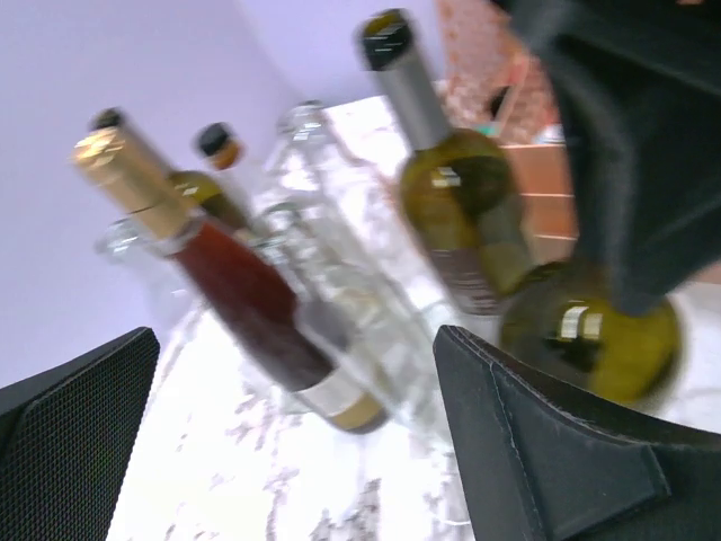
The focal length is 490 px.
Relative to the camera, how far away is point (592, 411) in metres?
0.087

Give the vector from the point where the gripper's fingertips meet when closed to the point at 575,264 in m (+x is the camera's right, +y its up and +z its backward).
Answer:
(0.105, 0.023, -0.054)

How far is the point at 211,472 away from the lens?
1.602 feet

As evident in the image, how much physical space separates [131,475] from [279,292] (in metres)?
0.374

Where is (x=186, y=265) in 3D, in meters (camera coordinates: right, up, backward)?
(-0.108, 0.003, -0.293)

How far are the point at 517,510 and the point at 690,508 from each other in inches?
1.72

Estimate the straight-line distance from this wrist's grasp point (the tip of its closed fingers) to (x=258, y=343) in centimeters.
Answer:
19.8

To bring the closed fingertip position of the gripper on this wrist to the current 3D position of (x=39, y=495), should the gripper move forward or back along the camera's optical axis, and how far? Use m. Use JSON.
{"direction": "back", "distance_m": 0.069}

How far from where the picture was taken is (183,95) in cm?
67.0

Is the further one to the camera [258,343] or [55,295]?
[55,295]

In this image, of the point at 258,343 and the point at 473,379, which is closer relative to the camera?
the point at 473,379

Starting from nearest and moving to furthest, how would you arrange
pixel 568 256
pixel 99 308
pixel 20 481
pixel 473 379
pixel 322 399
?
pixel 20 481 < pixel 473 379 < pixel 568 256 < pixel 322 399 < pixel 99 308

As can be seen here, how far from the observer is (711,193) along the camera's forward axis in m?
0.147

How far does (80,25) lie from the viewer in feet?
1.789

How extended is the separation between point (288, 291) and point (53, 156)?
381 millimetres

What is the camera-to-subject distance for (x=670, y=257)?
0.161 m

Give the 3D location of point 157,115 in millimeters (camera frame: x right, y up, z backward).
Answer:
(-274, 208, -634)

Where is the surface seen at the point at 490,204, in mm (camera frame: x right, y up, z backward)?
(75, 38, -293)

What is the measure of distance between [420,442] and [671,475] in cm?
37.6

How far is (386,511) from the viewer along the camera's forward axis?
391 mm

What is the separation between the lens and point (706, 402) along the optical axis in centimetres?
34.6

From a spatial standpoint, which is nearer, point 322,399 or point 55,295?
point 322,399

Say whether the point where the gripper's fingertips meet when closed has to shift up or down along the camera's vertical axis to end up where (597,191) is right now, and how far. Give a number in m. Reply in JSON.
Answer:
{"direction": "up", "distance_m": 0.047}

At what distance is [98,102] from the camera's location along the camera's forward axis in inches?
22.22

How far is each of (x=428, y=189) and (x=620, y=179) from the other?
0.151 m

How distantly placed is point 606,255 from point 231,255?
20.8 centimetres

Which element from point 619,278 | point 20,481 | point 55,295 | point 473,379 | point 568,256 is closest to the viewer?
point 20,481
